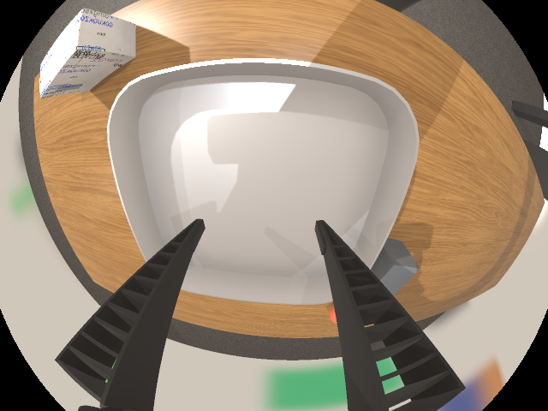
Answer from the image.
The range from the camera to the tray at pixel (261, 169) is 0.145m.
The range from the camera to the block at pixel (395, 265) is 0.138m.
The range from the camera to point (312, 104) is 0.118m.
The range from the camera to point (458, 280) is 0.253m.
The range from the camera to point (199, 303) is 0.265m.
